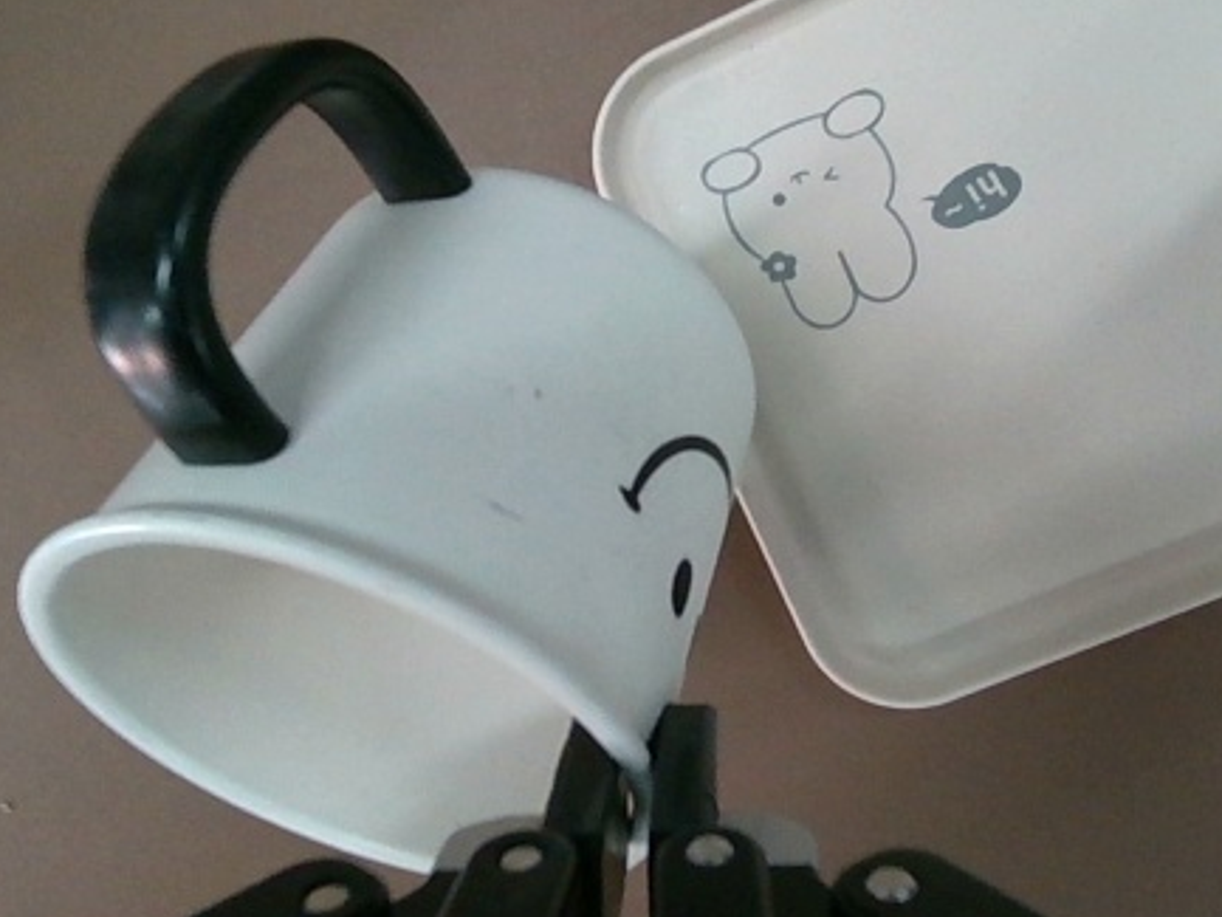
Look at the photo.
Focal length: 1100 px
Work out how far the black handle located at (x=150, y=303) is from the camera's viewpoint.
Around 11.4 cm.

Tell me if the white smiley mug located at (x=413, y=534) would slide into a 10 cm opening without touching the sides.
Yes.

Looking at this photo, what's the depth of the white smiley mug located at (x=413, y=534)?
I'd say 12.1 cm.

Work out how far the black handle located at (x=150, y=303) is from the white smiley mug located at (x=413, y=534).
Straight line: 3.7 cm.

